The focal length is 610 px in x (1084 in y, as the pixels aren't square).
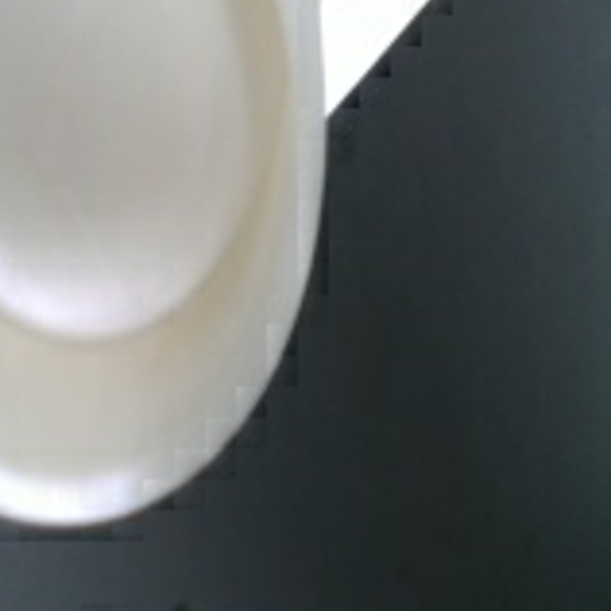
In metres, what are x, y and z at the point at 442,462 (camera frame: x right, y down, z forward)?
(0.068, 0.044, 0.300)

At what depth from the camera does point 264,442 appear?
0.278m

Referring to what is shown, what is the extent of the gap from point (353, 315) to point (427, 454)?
0.208 ft

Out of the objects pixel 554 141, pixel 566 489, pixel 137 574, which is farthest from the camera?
pixel 566 489

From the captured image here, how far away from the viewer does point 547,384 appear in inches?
11.68

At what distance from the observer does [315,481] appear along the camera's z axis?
11.40 inches

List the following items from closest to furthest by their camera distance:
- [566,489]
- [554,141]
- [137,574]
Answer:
[554,141]
[137,574]
[566,489]

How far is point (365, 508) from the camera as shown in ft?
0.985

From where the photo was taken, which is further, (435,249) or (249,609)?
(249,609)

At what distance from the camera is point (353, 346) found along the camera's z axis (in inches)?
10.65

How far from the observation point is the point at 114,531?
27.9 cm

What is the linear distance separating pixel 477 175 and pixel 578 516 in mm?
145

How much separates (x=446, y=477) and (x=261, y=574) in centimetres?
9.7

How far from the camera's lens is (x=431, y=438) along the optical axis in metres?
0.294

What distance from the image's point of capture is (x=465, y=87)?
0.243 metres

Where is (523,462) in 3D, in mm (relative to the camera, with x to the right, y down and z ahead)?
(113, 46, 310)

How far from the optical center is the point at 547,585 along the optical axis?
1.126 ft

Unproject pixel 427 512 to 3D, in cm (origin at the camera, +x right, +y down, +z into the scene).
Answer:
(6.3, 6.0, 30.9)

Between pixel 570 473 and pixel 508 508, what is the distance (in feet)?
0.114

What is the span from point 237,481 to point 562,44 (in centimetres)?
17.5

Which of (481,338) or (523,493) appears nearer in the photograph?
(481,338)

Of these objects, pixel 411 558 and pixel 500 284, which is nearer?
pixel 500 284

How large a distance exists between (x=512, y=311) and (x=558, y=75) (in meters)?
0.063
